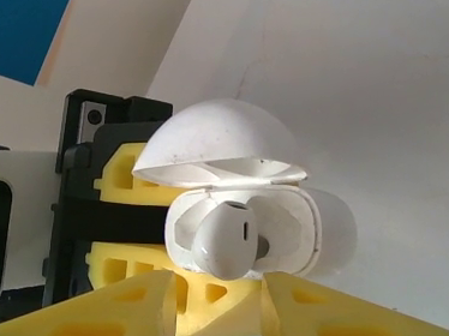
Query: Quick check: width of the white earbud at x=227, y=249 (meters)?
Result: Roughly 0.016 m
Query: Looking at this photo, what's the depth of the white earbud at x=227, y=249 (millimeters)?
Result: Roughly 96 mm
